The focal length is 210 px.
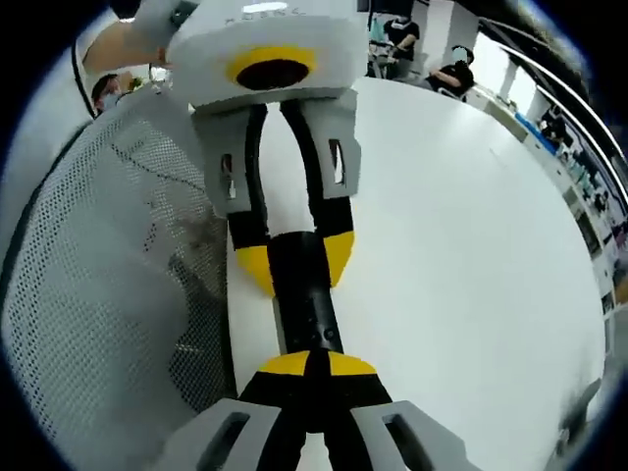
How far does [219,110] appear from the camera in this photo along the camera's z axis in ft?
0.260

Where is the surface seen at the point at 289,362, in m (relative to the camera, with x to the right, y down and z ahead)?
(-0.012, 0.054, 0.091)

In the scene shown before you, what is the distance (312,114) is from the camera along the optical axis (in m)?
0.094

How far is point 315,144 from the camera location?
0.105m

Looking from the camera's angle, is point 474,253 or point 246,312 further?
point 474,253

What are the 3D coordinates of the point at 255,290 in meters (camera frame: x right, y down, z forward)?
(-0.047, 0.030, 0.159)

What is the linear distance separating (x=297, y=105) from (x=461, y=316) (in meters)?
0.208

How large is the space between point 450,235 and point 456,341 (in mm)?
115

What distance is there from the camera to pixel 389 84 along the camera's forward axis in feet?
1.601

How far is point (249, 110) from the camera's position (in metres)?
0.086

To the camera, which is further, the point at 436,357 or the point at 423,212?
the point at 423,212

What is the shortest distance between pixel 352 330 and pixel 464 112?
0.833m

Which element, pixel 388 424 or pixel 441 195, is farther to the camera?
pixel 441 195

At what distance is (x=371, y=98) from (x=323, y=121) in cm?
43.1

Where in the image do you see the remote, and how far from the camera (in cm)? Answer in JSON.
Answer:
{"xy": [304, 299], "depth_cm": 14.6}

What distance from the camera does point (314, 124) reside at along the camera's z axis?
0.322 ft

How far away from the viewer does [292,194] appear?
0.209 metres

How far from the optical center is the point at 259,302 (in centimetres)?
15.4
